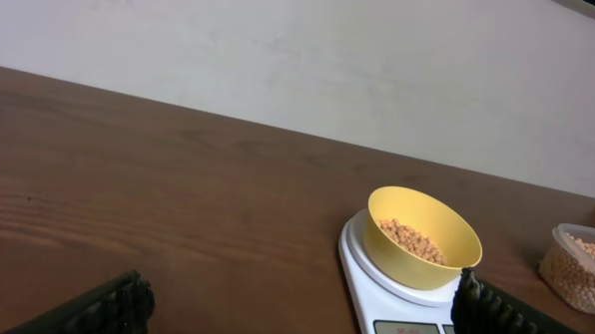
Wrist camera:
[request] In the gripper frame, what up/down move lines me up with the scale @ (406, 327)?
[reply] down 0.170m
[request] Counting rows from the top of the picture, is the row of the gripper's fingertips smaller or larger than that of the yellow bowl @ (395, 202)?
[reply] larger
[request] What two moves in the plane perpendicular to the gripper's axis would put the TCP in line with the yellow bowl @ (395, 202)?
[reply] right 0.102m, down 0.114m
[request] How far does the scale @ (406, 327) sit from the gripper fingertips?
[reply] 0.231m
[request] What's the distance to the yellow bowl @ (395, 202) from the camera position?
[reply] 0.369m
